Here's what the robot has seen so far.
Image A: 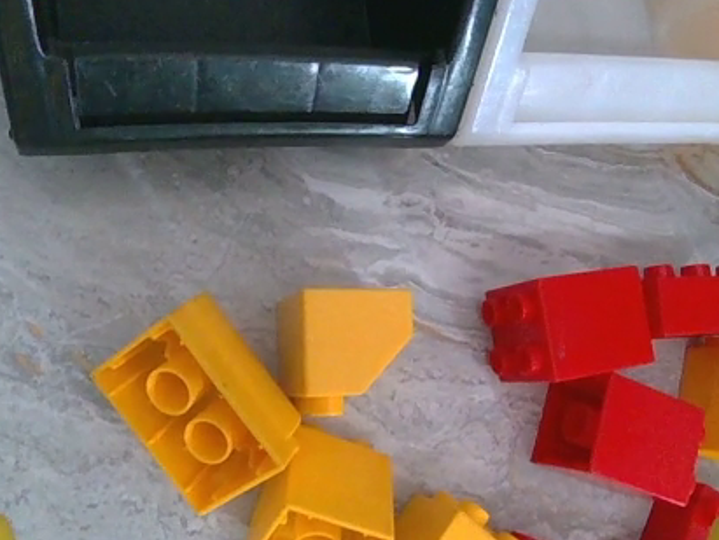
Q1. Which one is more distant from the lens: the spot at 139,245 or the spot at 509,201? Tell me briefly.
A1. Farther: the spot at 509,201

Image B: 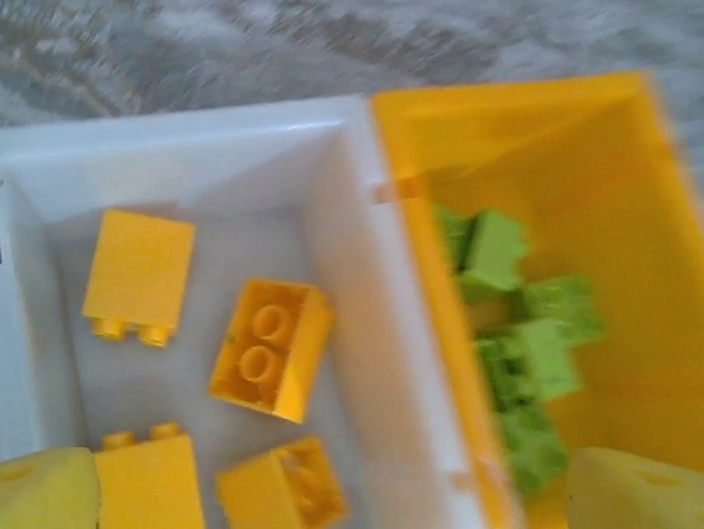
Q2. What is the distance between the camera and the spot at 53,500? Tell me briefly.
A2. Depth: 3.1 in.

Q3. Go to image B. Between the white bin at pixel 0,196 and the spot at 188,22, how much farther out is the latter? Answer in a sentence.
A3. It's 4.5 in deeper.

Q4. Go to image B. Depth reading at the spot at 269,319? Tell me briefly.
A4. 8.3 in, roughly.

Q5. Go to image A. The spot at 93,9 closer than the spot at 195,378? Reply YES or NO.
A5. NO

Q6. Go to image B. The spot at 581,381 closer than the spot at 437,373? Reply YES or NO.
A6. NO

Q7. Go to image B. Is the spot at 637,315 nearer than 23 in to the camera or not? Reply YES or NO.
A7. YES

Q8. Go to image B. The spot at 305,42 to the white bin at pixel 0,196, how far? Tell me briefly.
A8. Looks like 6.9 in.

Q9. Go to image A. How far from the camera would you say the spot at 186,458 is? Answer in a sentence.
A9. The camera is 7.1 in from the spot at 186,458.

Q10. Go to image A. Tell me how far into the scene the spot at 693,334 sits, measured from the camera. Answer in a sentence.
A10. Its depth is about 8.8 in.

